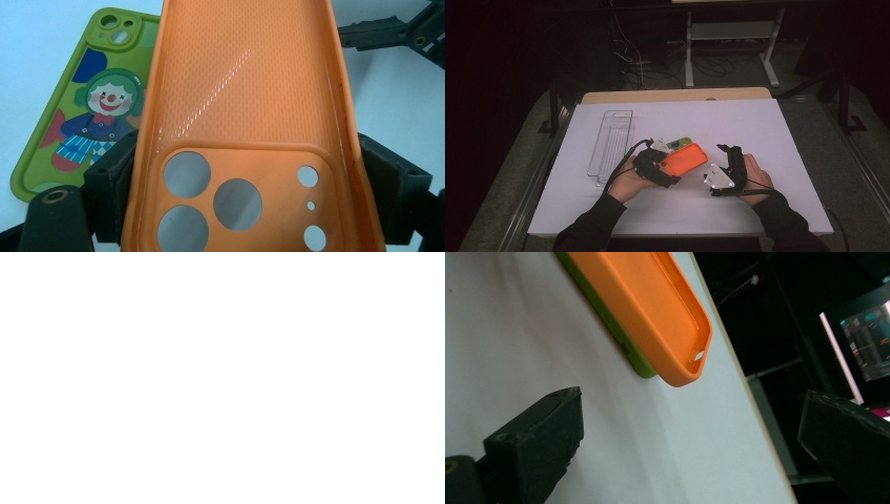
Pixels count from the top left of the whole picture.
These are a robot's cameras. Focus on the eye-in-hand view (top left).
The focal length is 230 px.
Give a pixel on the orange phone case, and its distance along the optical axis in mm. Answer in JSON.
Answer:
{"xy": [247, 105], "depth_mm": 84}

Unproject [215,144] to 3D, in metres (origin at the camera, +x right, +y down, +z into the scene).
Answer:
(-0.002, 0.006, 0.077)

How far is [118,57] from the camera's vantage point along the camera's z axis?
0.17 m

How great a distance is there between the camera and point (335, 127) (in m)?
0.08

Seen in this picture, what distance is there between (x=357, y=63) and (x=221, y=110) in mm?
172

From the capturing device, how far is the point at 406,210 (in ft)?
0.20

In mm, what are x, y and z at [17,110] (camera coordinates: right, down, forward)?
(-144, -11, 158)

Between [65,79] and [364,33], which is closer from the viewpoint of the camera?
[364,33]

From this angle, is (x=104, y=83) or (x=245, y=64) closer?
(x=245, y=64)

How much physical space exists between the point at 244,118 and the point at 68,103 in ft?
0.43

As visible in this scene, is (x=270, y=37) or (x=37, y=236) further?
(x=270, y=37)

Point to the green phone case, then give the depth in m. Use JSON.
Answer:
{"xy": [79, 105], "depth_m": 0.151}

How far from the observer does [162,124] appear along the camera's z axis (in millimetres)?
79

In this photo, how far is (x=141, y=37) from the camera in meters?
0.17

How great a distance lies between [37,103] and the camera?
0.16 m

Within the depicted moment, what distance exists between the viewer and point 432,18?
0.12m

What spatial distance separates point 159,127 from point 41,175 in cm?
10.6

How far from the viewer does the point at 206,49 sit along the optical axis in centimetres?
9.1

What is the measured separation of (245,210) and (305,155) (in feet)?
0.26
